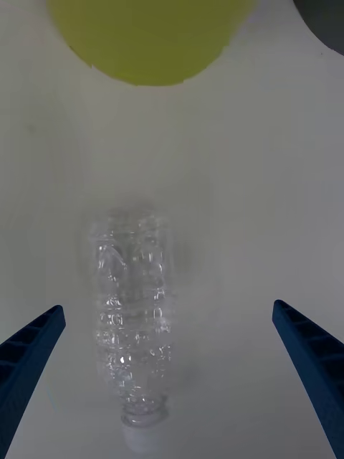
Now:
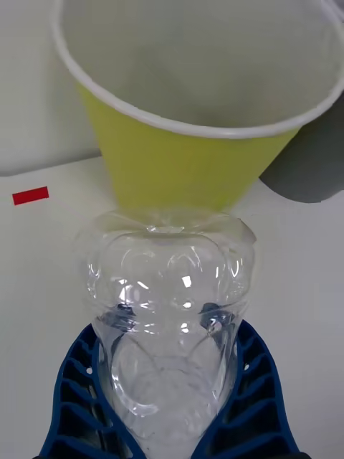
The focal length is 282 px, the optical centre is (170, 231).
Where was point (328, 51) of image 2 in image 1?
out of view
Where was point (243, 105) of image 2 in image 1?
out of view
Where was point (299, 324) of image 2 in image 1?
[289, 235]
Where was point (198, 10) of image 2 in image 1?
out of view
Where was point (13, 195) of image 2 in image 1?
out of view
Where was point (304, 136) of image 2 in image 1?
out of view
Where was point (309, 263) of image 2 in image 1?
[330, 155]
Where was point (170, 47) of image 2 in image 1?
out of view
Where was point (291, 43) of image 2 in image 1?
out of view
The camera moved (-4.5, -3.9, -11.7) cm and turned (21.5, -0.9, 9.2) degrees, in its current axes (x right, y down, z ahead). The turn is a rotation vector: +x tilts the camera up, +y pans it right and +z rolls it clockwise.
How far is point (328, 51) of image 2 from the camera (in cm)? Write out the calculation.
Match in image 1: out of view, so can't triangulate
Depth by eye ~ 22.4 cm
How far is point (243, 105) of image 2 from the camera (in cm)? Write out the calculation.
Match in image 1: out of view, so can't triangulate
Depth by eye ~ 32.8 cm
